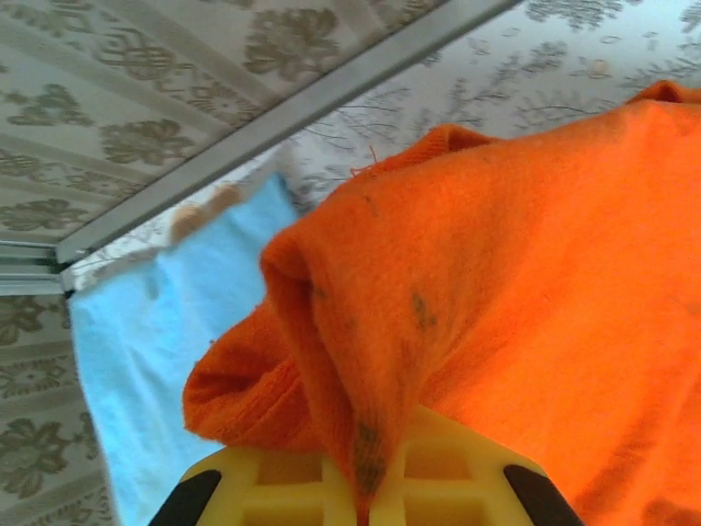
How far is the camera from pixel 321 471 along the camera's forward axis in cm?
6.7

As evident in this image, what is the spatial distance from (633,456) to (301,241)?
187 mm

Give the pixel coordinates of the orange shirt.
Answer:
(526, 274)

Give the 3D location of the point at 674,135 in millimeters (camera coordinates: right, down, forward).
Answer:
(122, -49, 161)

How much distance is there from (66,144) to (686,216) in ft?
1.208

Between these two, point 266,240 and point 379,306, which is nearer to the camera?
point 379,306

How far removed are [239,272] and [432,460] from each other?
23.1cm

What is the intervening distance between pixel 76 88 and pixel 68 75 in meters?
0.012

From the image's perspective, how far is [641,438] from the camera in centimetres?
17.6

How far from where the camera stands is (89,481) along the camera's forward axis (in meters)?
0.423

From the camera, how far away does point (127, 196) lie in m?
0.399

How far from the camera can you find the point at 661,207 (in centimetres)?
16.3

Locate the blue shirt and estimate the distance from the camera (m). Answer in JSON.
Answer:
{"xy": [164, 329], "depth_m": 0.314}

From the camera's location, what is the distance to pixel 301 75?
12.09 inches

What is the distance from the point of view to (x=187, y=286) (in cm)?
29.7

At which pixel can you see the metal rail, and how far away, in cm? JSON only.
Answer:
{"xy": [274, 121], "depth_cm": 32.5}

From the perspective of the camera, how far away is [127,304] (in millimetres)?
332

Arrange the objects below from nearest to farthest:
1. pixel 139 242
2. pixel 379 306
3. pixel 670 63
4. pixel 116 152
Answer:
pixel 379 306
pixel 670 63
pixel 116 152
pixel 139 242

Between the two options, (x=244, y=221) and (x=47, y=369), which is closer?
(x=244, y=221)

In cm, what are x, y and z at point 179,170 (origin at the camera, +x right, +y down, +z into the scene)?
(-15.1, -8.1, 36.7)
